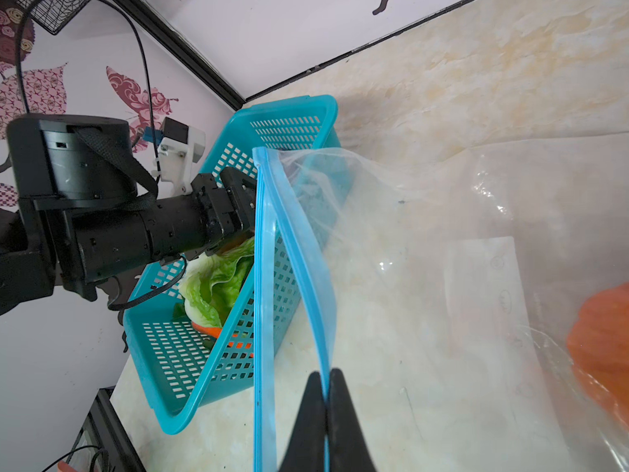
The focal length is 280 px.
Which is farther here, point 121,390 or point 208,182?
point 121,390

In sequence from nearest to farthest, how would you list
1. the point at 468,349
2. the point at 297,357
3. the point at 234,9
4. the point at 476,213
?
the point at 468,349
the point at 476,213
the point at 297,357
the point at 234,9

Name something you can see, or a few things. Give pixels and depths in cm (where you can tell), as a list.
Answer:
- zip-top bag [475, 215]: 25.6 cm
- light-blue zipper [308, 271]

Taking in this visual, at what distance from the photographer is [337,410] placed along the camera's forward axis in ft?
0.243

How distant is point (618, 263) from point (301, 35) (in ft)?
1.938

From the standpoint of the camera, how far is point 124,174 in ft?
0.743

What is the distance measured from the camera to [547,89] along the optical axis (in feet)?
0.840

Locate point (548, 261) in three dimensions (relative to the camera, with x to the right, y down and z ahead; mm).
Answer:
(183, 18, 209)

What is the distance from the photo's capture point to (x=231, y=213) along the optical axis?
295 millimetres

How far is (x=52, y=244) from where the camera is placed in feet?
0.715

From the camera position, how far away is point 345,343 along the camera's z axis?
294 mm

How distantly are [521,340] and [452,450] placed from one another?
92mm

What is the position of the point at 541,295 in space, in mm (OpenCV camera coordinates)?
(172, 42, 205)

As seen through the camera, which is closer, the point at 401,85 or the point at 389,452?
the point at 389,452

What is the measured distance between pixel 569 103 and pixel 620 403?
0.226m

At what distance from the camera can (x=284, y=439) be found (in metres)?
0.299

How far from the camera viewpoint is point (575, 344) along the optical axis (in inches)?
7.18

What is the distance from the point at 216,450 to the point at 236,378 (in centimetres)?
12.5
